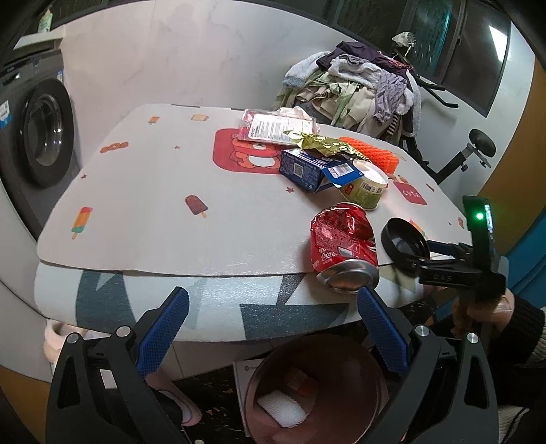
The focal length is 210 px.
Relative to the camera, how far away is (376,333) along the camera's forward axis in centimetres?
8.5

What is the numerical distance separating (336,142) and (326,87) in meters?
0.75

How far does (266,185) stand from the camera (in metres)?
0.31

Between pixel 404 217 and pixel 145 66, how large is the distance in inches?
48.81

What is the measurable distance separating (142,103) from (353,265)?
122.2 centimetres

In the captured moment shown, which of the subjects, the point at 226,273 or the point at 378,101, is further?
the point at 378,101

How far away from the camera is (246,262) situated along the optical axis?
21.7 centimetres

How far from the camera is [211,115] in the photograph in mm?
470

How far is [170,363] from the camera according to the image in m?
0.48

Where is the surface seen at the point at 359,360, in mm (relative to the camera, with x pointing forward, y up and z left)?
(323, -259, -172)

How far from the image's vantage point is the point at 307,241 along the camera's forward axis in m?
0.25

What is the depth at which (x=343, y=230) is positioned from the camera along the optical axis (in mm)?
235

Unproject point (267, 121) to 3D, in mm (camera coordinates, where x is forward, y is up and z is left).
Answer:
(416, 230, 9)

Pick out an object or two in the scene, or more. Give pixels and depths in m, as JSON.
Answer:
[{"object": "brown round bin", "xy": [315, 386], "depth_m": 0.429}]

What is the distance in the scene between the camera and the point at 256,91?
1059 mm

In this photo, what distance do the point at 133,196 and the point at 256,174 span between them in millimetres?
190

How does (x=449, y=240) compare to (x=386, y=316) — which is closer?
(x=386, y=316)

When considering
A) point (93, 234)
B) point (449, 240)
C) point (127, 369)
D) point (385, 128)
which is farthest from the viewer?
point (385, 128)
